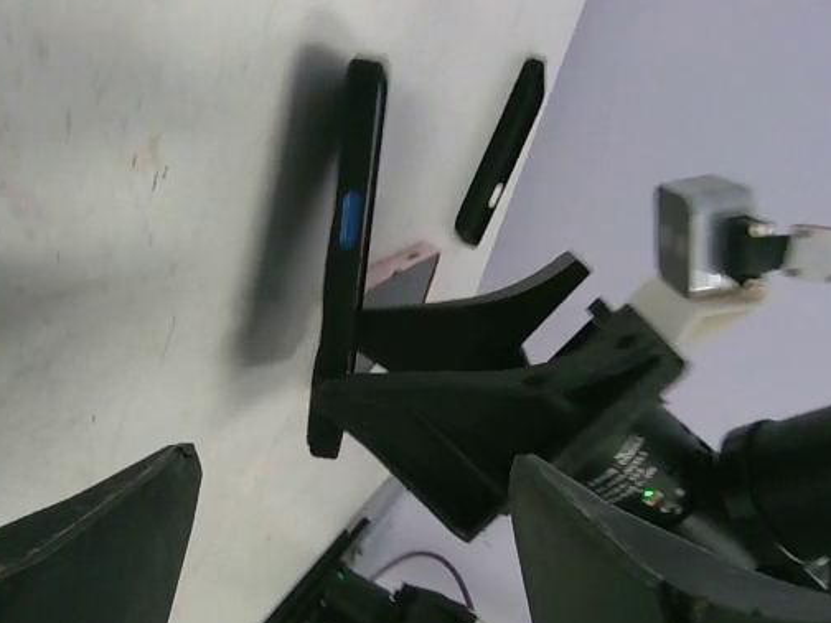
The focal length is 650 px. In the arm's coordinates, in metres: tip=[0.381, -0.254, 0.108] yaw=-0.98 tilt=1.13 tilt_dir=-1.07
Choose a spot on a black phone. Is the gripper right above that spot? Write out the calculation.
Black phone: at (366, 76)
Where the gripper would land: (52, 334)
Offset right in the image ~ 0.136 m
Offset up in the image ~ 0.007 m
Image right, in the arm's axes = (cos(yaw), sin(yaw)) = (cos(-0.98), sin(-0.98)) = (0.557, -0.830)
Image up, in the arm's axes = (-sin(yaw), cos(yaw)) = (0.830, 0.557)
Move = offset right * image right + offset up * image up = 0.136 * (0.557, -0.830) + 0.007 * (0.830, 0.557) = (0.082, -0.109) m
New position = tip + move = (0.381, -0.254) + (0.082, -0.109) = (0.463, -0.363) m
Distance to move = sqrt(0.082**2 + (-0.109)**2) = 0.136 m
Lined up (within 0.02 m)? 0.136 >= 0.02, so no
